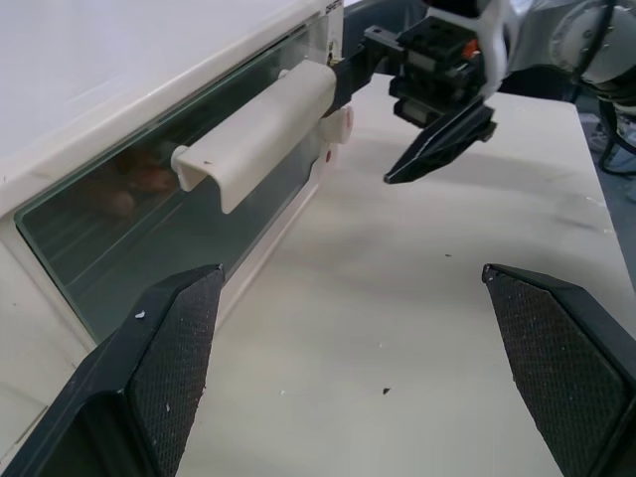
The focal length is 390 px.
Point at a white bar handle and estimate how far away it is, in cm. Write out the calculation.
Pixel: (245, 146)
Endpoints: (238, 110), (284, 156)
Apparent span = sqrt((284 - 238)**2 + (156 - 110)**2) = 65 px
Actual span ~ 3.3 cm
Depth = focal length * actual span / apparent span = 390 * 3.3 / 65 = 19.8 cm
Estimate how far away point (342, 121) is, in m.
0.343
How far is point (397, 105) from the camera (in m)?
0.268
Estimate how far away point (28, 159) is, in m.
0.128
